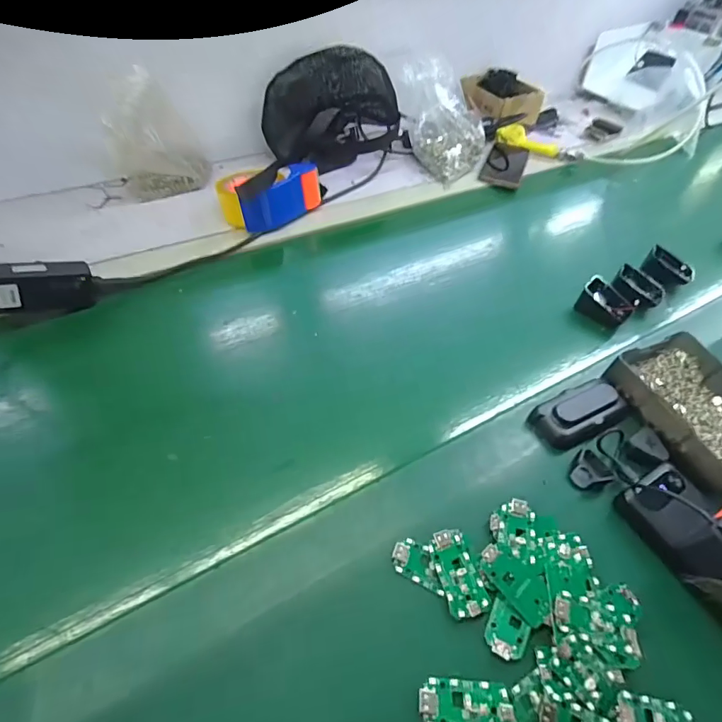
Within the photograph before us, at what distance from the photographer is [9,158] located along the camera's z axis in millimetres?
592

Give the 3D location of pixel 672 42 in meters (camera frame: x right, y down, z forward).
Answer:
(0.786, -0.804, 1.082)

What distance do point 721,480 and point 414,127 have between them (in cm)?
76.1

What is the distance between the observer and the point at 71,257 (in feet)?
1.738

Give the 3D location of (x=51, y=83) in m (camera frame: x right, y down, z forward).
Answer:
(-0.469, -0.420, 0.648)

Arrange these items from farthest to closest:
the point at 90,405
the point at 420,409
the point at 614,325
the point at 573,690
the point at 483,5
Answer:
the point at 483,5 → the point at 420,409 → the point at 90,405 → the point at 614,325 → the point at 573,690

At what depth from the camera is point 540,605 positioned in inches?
13.35

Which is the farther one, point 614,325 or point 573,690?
point 614,325

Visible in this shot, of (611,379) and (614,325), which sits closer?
(611,379)

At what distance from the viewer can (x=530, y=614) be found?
13.24 inches

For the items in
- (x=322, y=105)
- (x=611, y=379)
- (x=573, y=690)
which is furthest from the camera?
(x=322, y=105)

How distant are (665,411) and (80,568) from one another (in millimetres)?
731

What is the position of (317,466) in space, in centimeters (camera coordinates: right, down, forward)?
(-10.4, 25.1, 102.1)

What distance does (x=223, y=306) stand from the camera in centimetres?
95.5

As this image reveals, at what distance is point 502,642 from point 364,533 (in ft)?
0.430

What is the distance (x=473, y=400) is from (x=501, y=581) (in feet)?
2.584

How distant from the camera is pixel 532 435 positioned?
0.455 meters

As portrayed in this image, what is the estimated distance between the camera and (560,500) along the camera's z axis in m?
0.412

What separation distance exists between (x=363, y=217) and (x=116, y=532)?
66.5cm

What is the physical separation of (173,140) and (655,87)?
46.48 inches

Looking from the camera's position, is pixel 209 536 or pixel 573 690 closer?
pixel 573 690

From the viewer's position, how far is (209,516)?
81.1 centimetres

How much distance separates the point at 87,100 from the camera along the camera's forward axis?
706mm
